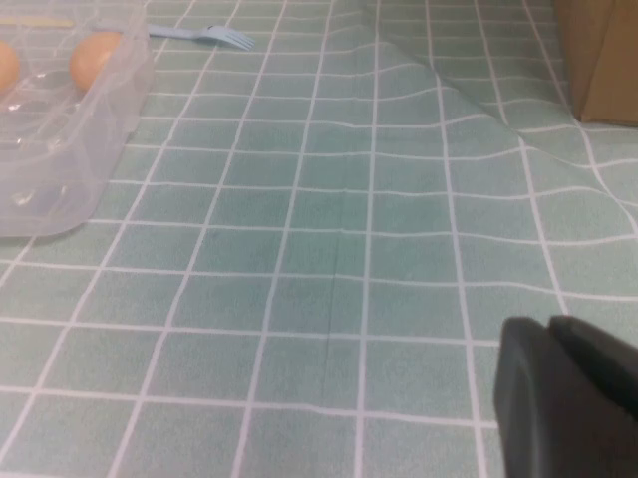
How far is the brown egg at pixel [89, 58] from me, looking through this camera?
433 mm.
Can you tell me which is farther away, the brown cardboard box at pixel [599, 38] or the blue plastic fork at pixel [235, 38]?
The blue plastic fork.
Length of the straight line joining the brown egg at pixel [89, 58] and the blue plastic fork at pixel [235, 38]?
140 mm.
